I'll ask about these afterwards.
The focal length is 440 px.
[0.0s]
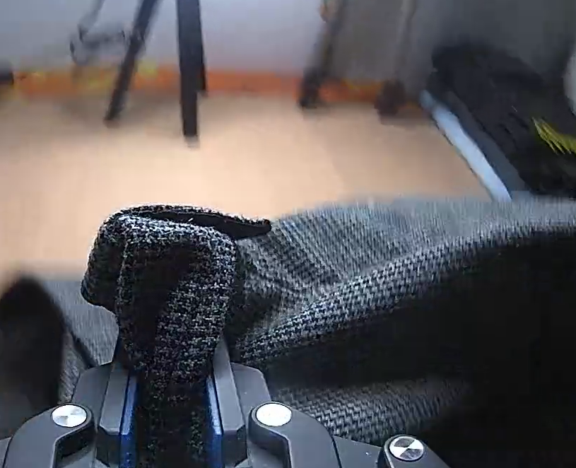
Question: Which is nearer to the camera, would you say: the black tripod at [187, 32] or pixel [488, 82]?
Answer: The black tripod at [187, 32]

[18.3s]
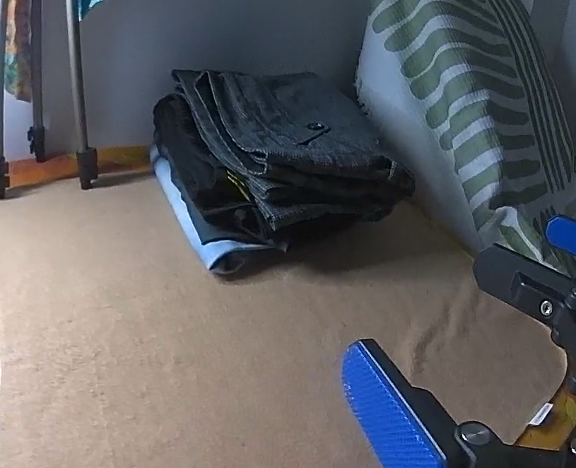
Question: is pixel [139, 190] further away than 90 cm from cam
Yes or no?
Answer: No

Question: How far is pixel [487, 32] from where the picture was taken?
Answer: About 71 cm

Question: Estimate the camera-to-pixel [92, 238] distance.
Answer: About 41 cm

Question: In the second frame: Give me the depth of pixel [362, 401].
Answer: About 10 cm

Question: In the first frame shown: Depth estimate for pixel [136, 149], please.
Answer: About 36 cm

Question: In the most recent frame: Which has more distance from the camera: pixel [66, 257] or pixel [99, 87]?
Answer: Pixel [99, 87]

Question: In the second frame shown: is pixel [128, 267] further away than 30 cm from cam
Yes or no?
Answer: Yes

